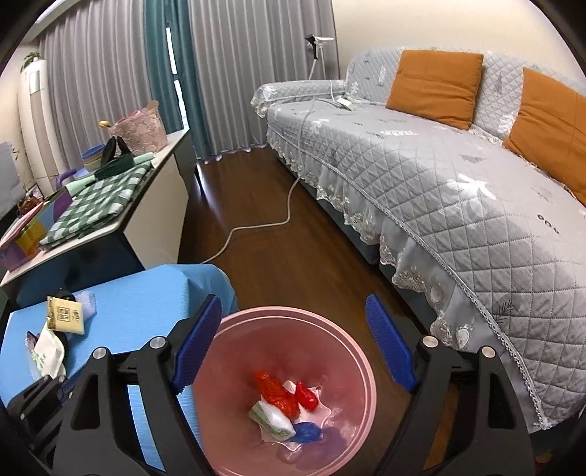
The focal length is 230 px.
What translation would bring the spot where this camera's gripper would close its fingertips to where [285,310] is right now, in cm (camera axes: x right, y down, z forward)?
(-1.2, 6.0, 17.1)

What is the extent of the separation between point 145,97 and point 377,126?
1.980 meters

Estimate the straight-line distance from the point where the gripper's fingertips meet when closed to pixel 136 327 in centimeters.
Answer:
26.8

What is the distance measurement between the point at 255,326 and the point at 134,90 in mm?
2211

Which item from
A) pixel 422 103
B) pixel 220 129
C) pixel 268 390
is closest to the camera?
pixel 268 390

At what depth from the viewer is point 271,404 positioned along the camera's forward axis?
32.8 centimetres

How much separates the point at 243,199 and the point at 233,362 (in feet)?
3.137

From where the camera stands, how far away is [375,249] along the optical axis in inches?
23.58

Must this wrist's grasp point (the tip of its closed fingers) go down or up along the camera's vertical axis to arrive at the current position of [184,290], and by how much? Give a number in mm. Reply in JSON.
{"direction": "down", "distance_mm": 38}

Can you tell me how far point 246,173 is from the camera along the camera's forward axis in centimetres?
146.8

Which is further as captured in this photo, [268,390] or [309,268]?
[309,268]

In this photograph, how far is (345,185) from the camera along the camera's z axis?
2.036ft

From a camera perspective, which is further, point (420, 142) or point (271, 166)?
point (271, 166)

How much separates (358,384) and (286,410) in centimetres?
21.9

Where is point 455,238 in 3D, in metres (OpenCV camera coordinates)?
(0.262, -0.004, 0.295)

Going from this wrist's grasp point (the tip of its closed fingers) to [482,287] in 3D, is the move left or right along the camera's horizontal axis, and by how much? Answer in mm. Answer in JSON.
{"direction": "right", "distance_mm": 289}

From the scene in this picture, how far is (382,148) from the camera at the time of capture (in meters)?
0.433

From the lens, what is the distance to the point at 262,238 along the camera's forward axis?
34.41 inches

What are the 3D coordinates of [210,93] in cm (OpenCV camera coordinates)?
(-72.7, -130.2, 159.4)

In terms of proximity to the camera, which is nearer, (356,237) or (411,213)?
(411,213)

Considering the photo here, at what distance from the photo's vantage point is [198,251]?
0.852m

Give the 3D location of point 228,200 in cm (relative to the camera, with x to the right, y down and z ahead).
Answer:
(-34.7, -22.0, 117.6)

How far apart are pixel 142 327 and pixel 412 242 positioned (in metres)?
0.491

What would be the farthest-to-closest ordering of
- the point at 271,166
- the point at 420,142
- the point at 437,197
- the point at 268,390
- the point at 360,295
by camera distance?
the point at 271,166
the point at 360,295
the point at 420,142
the point at 268,390
the point at 437,197

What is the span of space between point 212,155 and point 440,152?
1.973 meters

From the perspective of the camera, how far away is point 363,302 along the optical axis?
0.607 m

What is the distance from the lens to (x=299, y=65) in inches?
64.92
